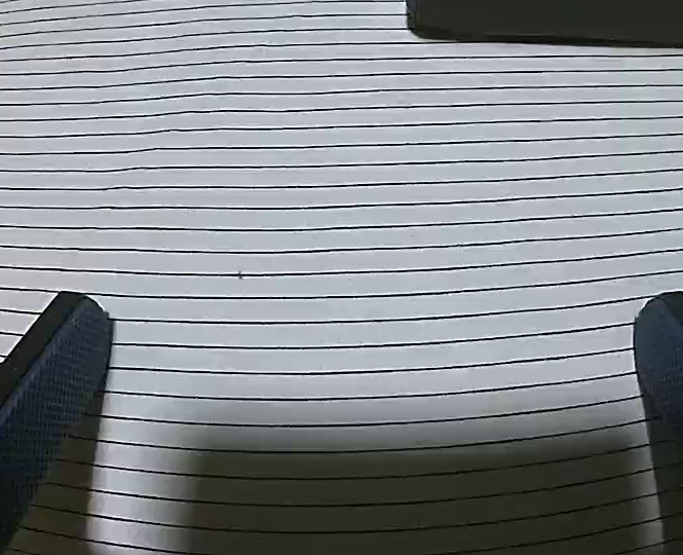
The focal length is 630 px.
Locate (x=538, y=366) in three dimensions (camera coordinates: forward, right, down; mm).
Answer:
(116, 37, 18)

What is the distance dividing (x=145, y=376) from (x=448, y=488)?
59 millimetres

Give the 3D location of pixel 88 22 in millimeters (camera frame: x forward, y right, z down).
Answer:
(153, -70, -66)

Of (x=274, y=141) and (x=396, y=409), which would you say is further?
(x=274, y=141)

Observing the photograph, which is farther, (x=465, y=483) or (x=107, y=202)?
(x=107, y=202)

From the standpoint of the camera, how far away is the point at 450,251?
0.13m

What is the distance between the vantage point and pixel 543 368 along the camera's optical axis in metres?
0.12

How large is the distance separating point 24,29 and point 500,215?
13.7cm

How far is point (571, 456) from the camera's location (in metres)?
0.11

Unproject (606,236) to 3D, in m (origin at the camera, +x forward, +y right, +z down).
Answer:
(0.125, 0.055, -0.007)

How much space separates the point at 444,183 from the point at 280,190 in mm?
34

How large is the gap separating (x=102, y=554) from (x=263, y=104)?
0.10 m

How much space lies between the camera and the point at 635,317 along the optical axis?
11.8 cm

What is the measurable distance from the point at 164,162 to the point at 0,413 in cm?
7.3

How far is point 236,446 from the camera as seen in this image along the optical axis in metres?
0.11

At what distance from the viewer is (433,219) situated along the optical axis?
128mm

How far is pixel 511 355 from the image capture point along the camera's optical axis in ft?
0.38

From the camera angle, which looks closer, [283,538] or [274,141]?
[283,538]

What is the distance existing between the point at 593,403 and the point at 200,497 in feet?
0.24

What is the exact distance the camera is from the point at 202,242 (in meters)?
0.13

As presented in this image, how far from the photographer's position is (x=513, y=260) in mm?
124
